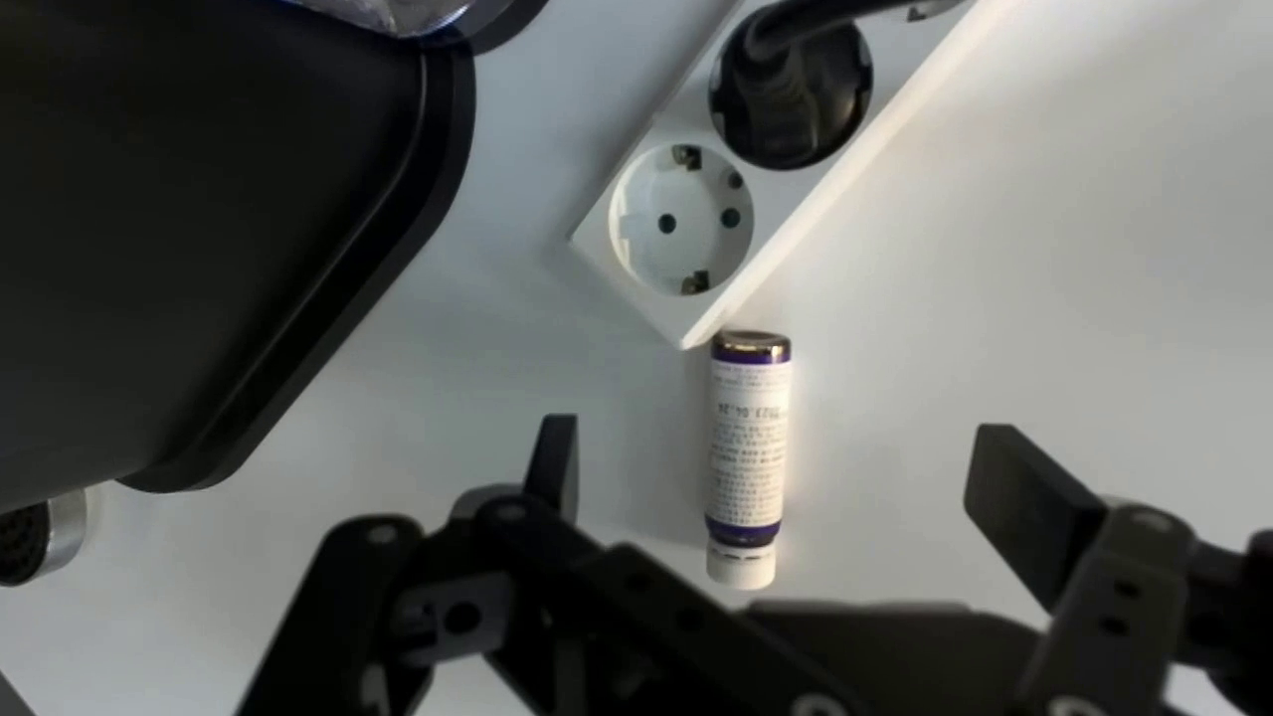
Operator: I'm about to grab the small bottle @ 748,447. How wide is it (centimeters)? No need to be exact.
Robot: 2
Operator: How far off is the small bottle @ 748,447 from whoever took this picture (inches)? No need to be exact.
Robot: 8
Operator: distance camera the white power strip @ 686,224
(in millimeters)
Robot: 207
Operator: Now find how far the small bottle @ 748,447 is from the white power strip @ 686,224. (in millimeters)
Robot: 67
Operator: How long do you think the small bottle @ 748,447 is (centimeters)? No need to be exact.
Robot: 8
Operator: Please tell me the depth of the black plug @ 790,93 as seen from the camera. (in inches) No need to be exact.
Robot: 6
